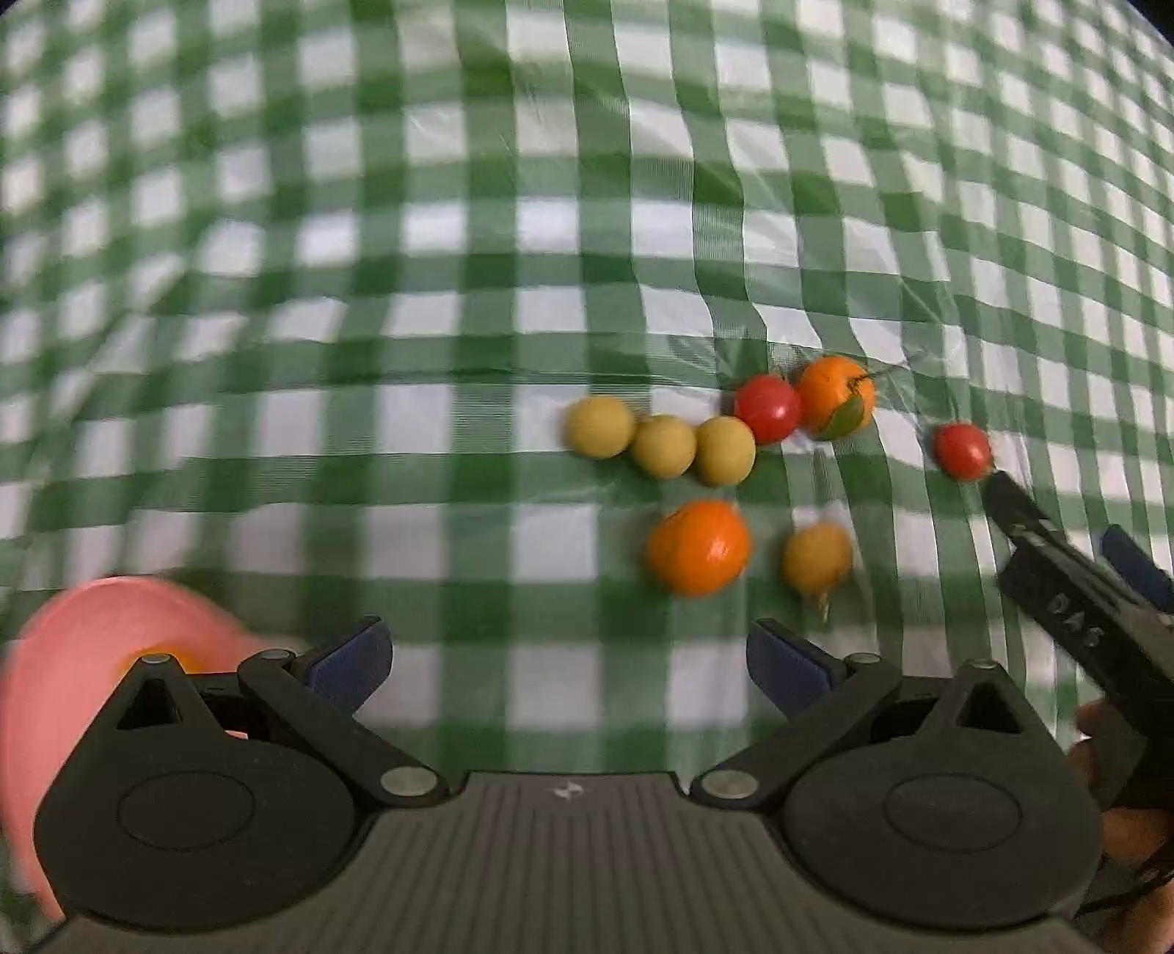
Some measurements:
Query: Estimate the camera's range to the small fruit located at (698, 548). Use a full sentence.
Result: The camera sees the small fruit located at (698, 548) at a depth of 7.2 inches.
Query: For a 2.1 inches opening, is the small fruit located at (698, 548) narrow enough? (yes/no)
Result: Yes.
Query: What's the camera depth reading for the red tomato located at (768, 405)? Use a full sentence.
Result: The red tomato located at (768, 405) appears at a camera distance of 8.5 inches.
